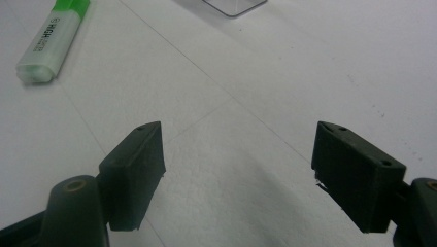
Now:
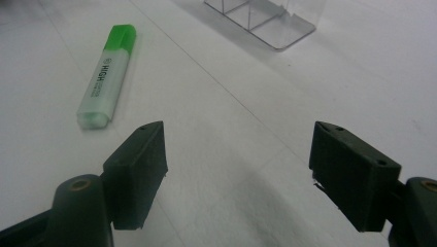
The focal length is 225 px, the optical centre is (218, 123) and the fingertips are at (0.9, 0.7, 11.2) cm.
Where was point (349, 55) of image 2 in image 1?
[297, 22]
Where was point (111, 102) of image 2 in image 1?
[57, 58]
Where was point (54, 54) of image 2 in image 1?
out of view
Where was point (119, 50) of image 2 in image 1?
[69, 11]
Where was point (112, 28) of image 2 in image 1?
out of view
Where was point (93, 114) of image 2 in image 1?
[35, 67]
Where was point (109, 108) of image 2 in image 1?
[55, 64]
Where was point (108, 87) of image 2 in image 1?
[54, 44]
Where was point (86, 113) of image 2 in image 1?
[26, 66]
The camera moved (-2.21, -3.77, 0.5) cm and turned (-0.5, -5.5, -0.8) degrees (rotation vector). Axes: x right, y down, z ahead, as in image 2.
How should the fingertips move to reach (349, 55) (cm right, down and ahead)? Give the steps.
Same point in image 1: (297, 22)
Lens distortion: small
With the camera's turn undone = (297, 22) rotated by (0.5, 5.5, 0.8) degrees = (324, 17)
Disparity in y = 17 − 55 = -38 px
Pixels from centre = 17 − 123 = -106 px
Depth = (focal length × move down − pixels from centre × move ahead) / disparity = (225 × (-3.77) − (-106) × 0.5) / (-38) = (-848.25 − (-53)) / (-38) = -795.25 / (-38) = 20.9 cm
Right of the camera ≈ 12.4 cm
Down from the camera ≈ -6.4 cm
From the fingertips = (right, down, depth) − fingertips = (12.4, -6.4, 20.9) − (0.9, 0.7, 11.2) = (11.5, -7.1, 9.7) cm
Between the fingers? no
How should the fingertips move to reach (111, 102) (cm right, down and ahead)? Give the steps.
Same point in image 1: (57, 58)
Lens distortion: small
With the camera's turn undone = (57, 58) rotated by (0.5, 5.5, 0.8) degrees = (88, 58)
Disparity in y = 58 − 102 = -44 px
Pixels from centre = 58 − 123 = -65 px
Depth = (focal length × move down − pixels from centre × move ahead) / disparity = (225 × (-3.77) − (-65) × 0.5) / (-44) = (-848.25 − (-32.5)) / (-44) = -815.75 / (-44) = 18.5 cm
Right of the camera = (x − centre x) × depth / focal length = (111 − 218) × 18.5 / 225 = -8.8 cm
Down from the camera = (y − centre y) × depth / focal length = (102 − 123) × 18.5 / 225 = -1.7 cm
From the fingertips = (right, down, depth) − fingertips = (-8.8, -1.7, 18.5) − (0.9, 0.7, 11.2) = (-9.7, -2.4, 7.3) cm
Between the fingers? no
